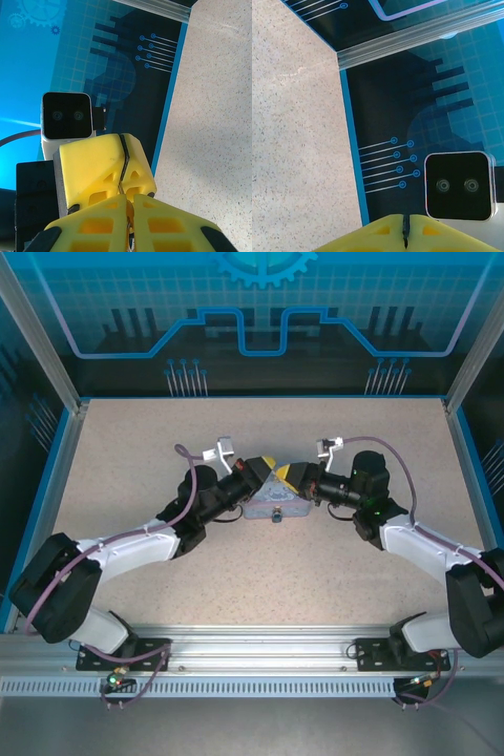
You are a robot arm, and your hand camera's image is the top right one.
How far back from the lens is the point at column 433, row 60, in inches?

The camera is 29.4 in from the point at column 433, row 60.

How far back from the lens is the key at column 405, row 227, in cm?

8.1 cm from the camera.

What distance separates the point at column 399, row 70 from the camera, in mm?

I'd say 777 mm.

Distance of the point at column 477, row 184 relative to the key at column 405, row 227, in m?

Approximately 0.105 m.

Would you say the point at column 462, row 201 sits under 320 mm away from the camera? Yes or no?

Yes.

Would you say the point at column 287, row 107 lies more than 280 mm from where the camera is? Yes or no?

Yes.

